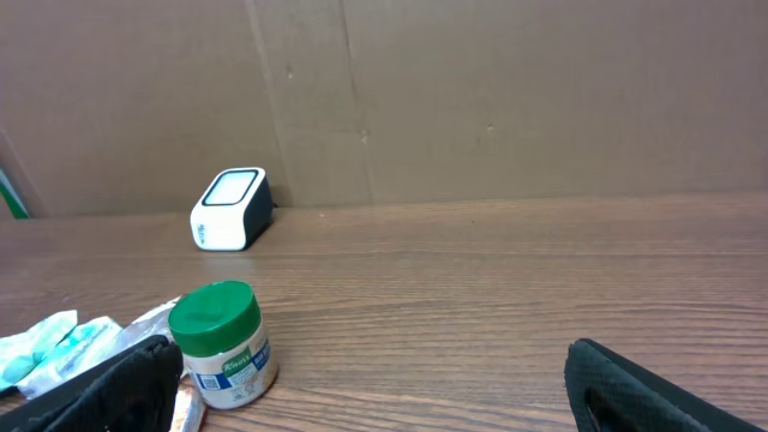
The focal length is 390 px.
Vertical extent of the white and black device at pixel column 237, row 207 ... 8 centimeters
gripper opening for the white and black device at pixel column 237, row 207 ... 12 centimeters
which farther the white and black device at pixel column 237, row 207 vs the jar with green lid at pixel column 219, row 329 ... the white and black device
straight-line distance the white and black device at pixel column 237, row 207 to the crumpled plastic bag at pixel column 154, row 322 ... 23 centimeters
